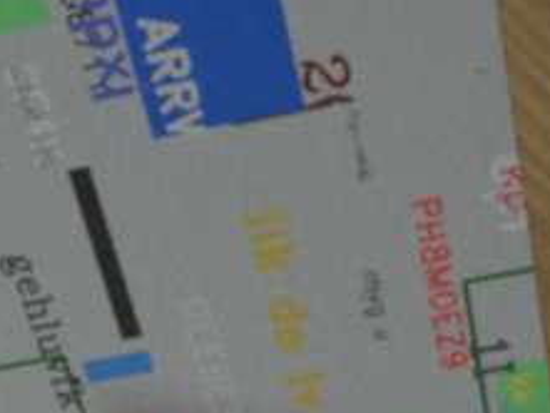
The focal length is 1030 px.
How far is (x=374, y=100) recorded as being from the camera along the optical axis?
0.139 meters

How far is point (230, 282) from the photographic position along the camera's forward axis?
0.151m

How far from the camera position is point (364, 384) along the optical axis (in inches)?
6.19

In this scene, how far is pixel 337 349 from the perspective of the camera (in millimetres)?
155

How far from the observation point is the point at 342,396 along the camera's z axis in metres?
0.158

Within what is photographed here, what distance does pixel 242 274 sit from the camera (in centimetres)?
15.0
